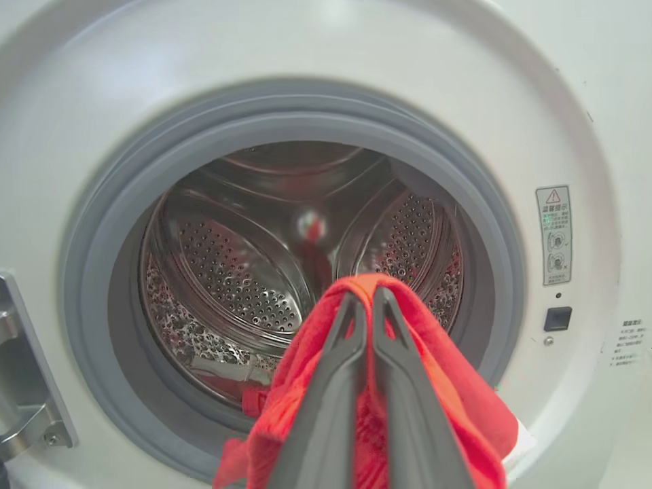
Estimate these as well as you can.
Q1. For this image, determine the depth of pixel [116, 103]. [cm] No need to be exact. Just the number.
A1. 19

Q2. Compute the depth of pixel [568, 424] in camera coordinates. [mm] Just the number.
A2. 275

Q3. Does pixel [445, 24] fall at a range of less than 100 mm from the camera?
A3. No.

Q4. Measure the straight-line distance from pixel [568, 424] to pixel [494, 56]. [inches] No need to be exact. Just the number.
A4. 13

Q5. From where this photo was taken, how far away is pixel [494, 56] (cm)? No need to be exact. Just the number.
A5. 19

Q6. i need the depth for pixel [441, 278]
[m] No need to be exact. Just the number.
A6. 0.28

